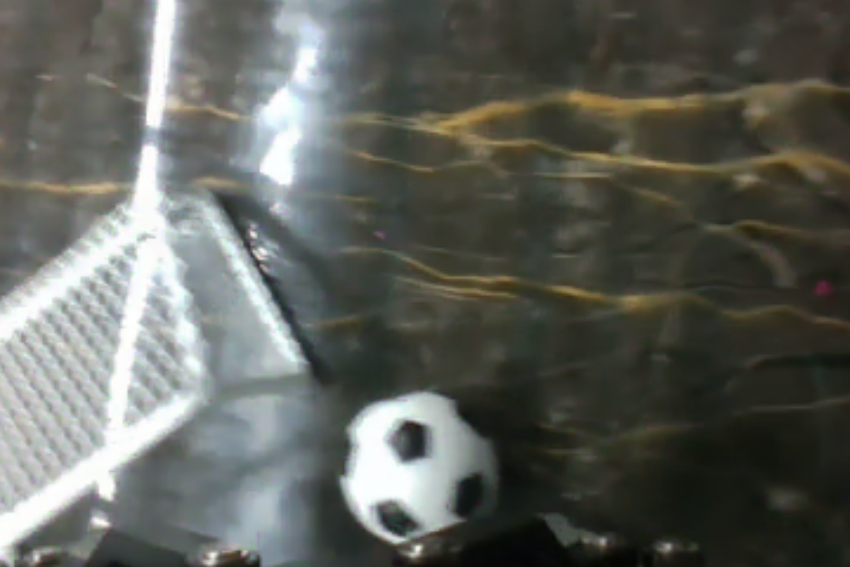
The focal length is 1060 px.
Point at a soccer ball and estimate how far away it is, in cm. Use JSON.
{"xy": [421, 464], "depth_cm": 23.6}
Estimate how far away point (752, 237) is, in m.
0.243
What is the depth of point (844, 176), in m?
0.237
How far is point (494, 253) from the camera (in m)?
0.266
